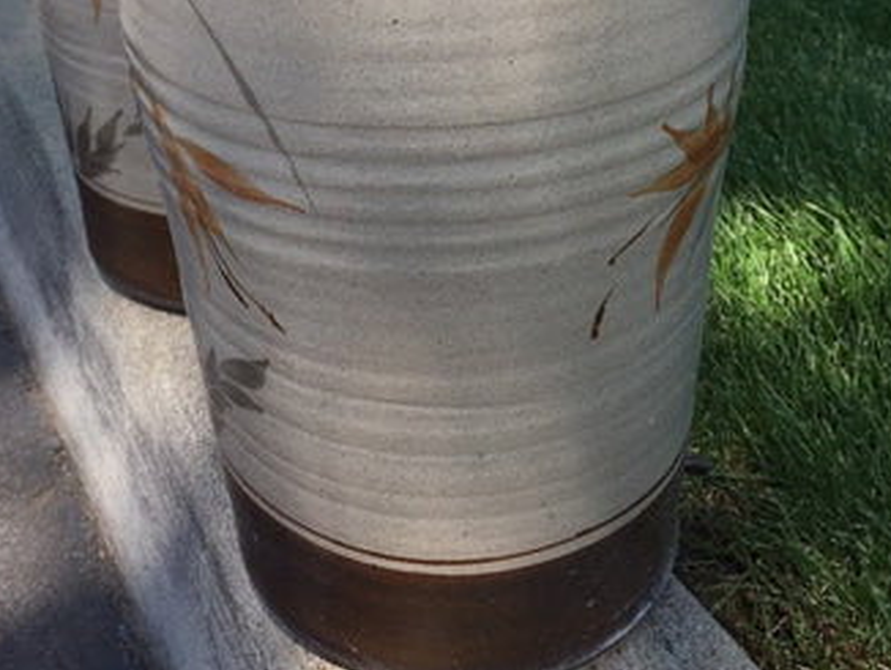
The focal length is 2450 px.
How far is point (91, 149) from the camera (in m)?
1.263
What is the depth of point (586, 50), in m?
0.873
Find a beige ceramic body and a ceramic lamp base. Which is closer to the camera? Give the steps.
Beige ceramic body: pixel (441, 25), depth: about 86.2 cm
Ceramic lamp base: pixel (463, 605), depth: about 99.8 cm
Comparison: 86.2 < 99.8
Closer to the camera: beige ceramic body
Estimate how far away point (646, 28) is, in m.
0.883
